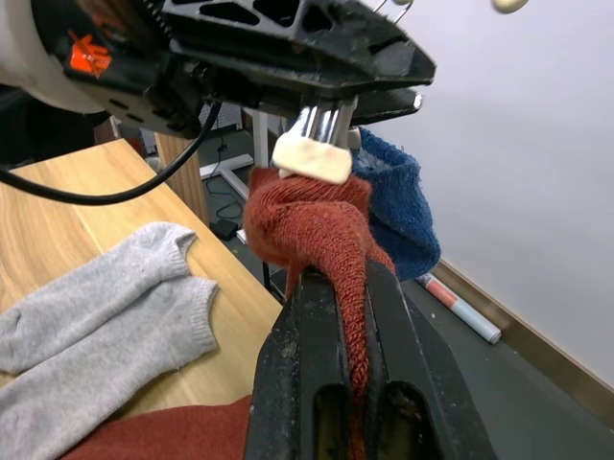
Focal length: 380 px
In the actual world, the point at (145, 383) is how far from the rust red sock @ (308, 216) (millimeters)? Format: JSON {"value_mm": 242}
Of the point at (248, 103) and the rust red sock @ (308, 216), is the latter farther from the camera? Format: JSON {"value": false}
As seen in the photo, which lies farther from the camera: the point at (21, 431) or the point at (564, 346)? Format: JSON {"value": "point at (564, 346)"}
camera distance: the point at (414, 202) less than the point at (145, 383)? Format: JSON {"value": true}
